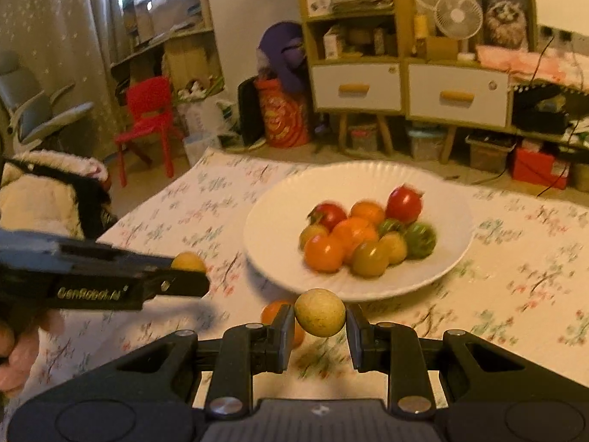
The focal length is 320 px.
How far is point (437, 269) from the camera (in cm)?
22.4
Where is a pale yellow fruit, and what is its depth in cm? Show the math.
Location: (320, 310)
Edge pixels: (319, 288), (319, 336)
Apparent size = 336 - 288 = 48 px
Real size ≈ 2.2 cm
Depth = focal length * real size / apparent size = 320 * 2.2 / 48 = 14.7 cm
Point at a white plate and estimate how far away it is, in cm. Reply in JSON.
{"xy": [275, 221], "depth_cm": 31.6}
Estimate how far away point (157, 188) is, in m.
1.350
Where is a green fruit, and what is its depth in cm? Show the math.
Location: (420, 237)
Edge pixels: (420, 222), (420, 258)
Apparent size = 258 - 222 = 36 px
Real size ≈ 2.9 cm
Depth = focal length * real size / apparent size = 320 * 2.9 / 36 = 25.8 cm
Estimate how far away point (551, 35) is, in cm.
80.6
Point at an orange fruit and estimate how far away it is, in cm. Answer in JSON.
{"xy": [365, 210], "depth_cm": 30.1}
